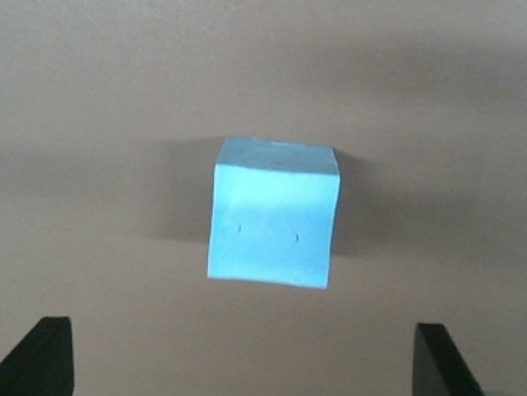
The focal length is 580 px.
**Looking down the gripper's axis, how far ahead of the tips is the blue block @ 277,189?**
Approx. 126 millimeters.

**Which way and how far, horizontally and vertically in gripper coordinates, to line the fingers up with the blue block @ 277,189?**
Right 9 millimeters / up 25 millimeters.

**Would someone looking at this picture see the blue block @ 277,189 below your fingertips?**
No.

